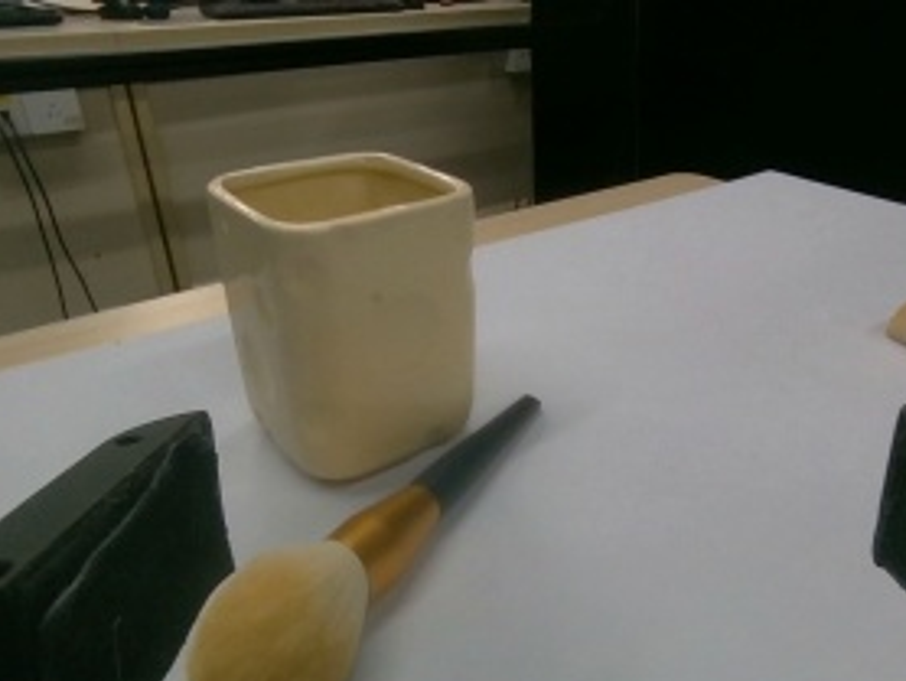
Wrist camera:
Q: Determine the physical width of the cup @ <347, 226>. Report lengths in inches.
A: 3.7
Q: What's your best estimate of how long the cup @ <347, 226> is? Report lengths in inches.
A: 5.2
